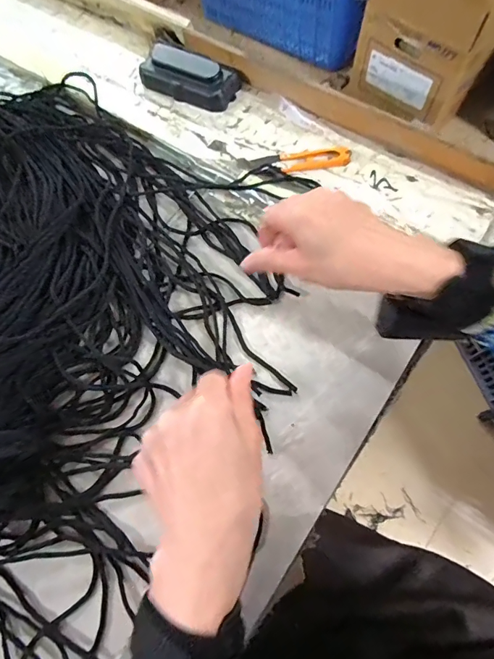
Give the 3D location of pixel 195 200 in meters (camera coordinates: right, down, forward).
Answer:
(-0.052, -0.130, 0.407)

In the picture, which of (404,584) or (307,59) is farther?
(307,59)

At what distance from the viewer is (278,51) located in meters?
1.382

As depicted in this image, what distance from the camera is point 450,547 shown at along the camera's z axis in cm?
90.9

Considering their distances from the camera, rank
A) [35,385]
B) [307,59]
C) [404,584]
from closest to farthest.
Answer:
[35,385] < [404,584] < [307,59]

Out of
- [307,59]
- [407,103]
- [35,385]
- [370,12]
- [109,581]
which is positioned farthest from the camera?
[307,59]

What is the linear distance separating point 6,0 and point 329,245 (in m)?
0.570

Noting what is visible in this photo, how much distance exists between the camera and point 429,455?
3.154 ft

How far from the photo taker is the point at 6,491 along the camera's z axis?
31.2 cm

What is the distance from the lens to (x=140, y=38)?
18.77 inches

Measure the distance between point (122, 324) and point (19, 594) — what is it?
0.226 metres

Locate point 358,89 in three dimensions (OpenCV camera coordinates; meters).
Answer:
(0.340, -0.735, 1.234)

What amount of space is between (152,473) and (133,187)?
300 mm

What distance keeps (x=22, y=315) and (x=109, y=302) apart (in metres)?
0.076

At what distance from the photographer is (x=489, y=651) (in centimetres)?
37.5

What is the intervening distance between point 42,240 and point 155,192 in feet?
0.397

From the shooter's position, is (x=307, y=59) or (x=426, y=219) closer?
(x=426, y=219)

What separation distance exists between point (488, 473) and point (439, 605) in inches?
25.40

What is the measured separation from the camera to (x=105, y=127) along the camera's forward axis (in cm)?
44.5

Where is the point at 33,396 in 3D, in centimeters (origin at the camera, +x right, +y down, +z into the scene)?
(-18.1, 5.7, 34.2)

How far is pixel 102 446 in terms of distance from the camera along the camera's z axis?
1.126 ft

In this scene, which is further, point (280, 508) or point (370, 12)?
point (370, 12)

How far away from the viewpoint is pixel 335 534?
0.525 metres
